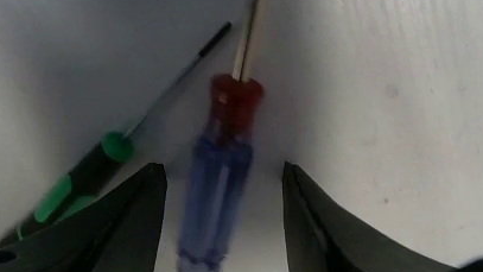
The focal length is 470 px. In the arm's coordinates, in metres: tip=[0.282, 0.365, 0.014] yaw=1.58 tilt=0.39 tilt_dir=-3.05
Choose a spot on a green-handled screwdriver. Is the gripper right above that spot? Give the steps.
Green-handled screwdriver: pixel (77, 189)
Spot straight below the gripper: (222, 174)
Offset right in the image ~ -0.045 m
Offset up in the image ~ -0.001 m
Image right, in the arm's axes = (cos(yaw), sin(yaw)) = (cos(1.58), sin(1.58)) = (-0.009, 1.000)
Image up, in the arm's axes = (-sin(yaw), cos(yaw)) = (-1.000, -0.009)
Move = offset right * image right + offset up * image up = -0.045 * (-0.009, 1.000) + (-0.001) * (-1.000, -0.009) = (0.001, -0.045) m
New position = tip + move = (0.282, 0.365) + (0.001, -0.045) = (0.283, 0.320) m
Distance to move = sqrt(0.001**2 + (-0.045)**2) = 0.045 m
Lined up (within 0.02 m)? 0.045 >= 0.02, so no
